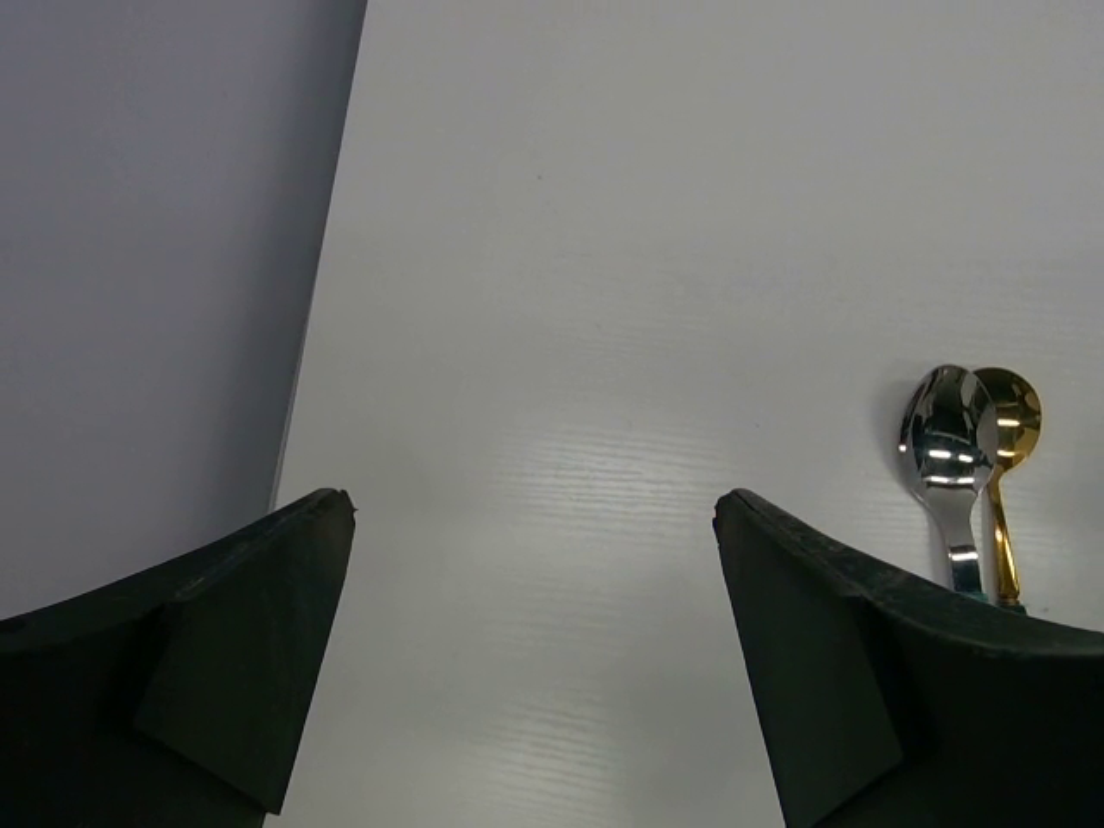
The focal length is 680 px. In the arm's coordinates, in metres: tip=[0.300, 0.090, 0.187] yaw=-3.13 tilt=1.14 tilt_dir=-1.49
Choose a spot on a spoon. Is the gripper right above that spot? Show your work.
Spoon: at (949, 430)
Spot straight below the gripper: (603, 546)
Error right in the picture ≈ 0.152 m
Error up in the picture ≈ 0.044 m
Picture right, in the arm's axes = (cos(yaw), sin(yaw)) = (cos(-3.13), sin(-3.13)) = (-1.000, -0.012)
Picture up, in the arm's axes = (-sin(yaw), cos(yaw)) = (0.012, -1.000)
Move = error right × picture right + error up × picture up = 0.152 × (-1.000, -0.012) + 0.044 × (0.012, -1.000) = (-0.151, -0.046) m
Goal = tip + move = (0.300, 0.090) + (-0.151, -0.046) = (0.149, 0.044) m
Distance to move = √((-0.151)² + (-0.046)²) = 0.158 m
Lined up (within 0.02 m)? 0.158 ≥ 0.02, so no
